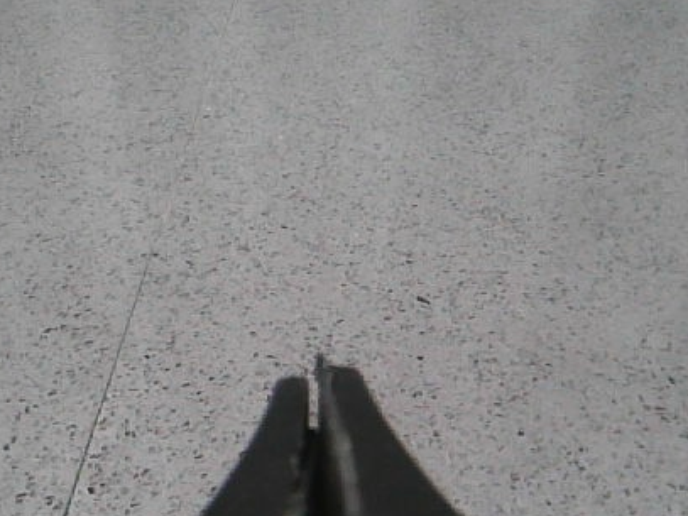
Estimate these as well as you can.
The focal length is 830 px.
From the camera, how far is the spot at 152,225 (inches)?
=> That's 15.6 inches.
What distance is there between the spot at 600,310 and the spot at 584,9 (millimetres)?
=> It's about 315 millimetres.
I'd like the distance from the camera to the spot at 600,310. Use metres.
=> The depth is 0.359 metres.
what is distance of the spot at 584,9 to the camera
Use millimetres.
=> It's about 595 millimetres away.
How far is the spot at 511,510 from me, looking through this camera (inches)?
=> The spot at 511,510 sits about 11.3 inches away.
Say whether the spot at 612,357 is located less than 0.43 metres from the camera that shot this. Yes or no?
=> Yes
